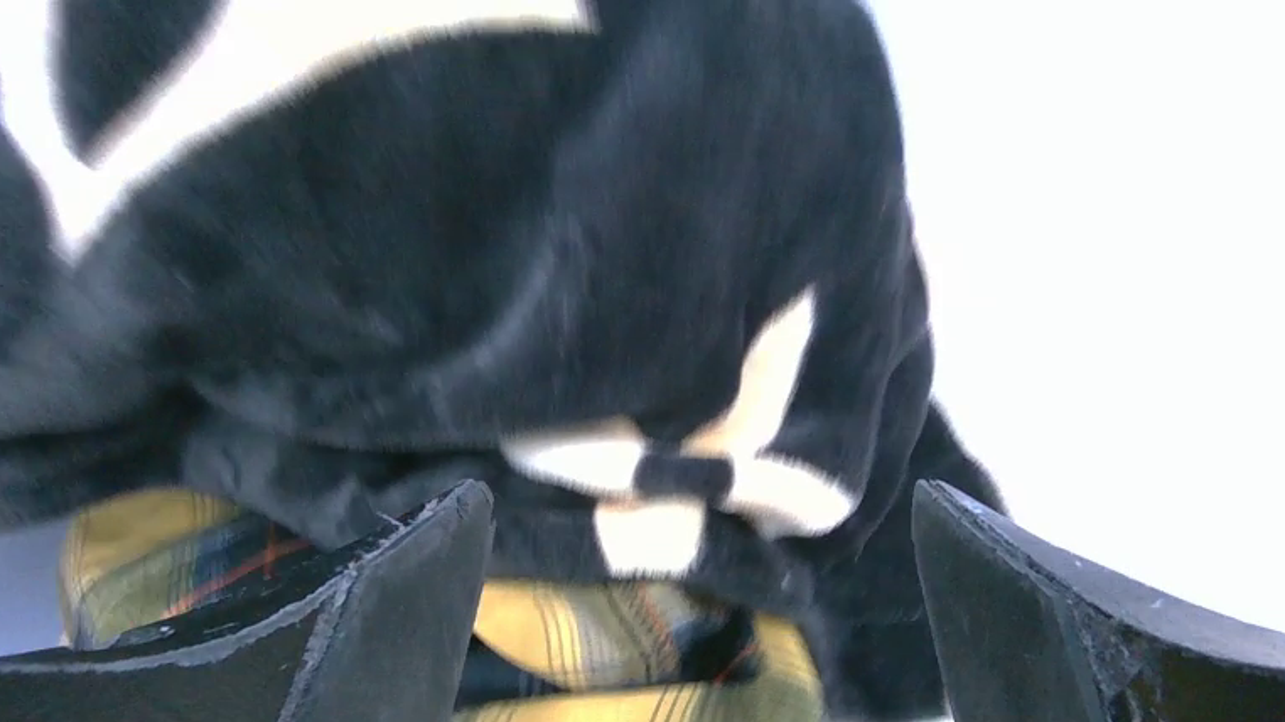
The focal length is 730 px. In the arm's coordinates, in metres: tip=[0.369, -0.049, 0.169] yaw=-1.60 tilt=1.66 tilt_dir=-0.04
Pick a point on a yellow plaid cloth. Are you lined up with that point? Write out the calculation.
Yellow plaid cloth: pixel (643, 704)
Going straight down, the gripper lands at: (738, 682)
Offset right in the picture: about -0.026 m
Offset up in the picture: about -0.009 m
Picture right, in the arm's axes = (cos(yaw), sin(yaw)) = (cos(-1.60), sin(-1.60)) = (-0.029, -1.000)
Picture up, in the arm's axes = (-sin(yaw), cos(yaw)) = (1.000, -0.029)
Move = offset right * picture right + offset up * picture up = -0.026 * (-0.029, -1.000) + (-0.009) * (1.000, -0.029) = (-0.008, 0.026) m
Target = tip + move = (0.369, -0.049) + (-0.008, 0.026) = (0.361, -0.023) m
Distance to move = sqrt((-0.008)^2 + 0.026^2) = 0.027 m
Lined up (within 0.02 m)? 0.027 >= 0.02, so no
